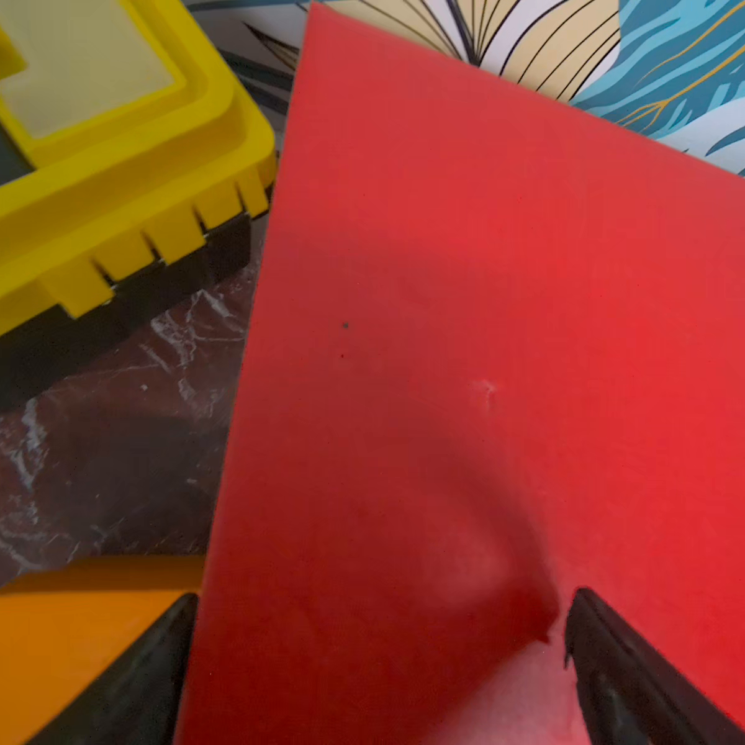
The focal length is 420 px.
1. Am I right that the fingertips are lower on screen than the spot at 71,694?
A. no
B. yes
A
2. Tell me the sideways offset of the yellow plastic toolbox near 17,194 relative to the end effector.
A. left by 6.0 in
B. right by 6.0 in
A
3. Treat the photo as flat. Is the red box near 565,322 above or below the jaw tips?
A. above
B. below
A
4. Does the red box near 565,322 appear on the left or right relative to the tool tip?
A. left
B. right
B
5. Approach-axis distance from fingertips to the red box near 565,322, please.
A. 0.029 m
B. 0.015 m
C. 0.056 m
C
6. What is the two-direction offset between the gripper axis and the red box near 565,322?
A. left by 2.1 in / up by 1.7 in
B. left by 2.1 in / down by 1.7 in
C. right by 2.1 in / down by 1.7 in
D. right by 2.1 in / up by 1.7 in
D
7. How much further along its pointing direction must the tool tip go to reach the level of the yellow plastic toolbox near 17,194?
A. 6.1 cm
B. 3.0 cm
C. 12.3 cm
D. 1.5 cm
C
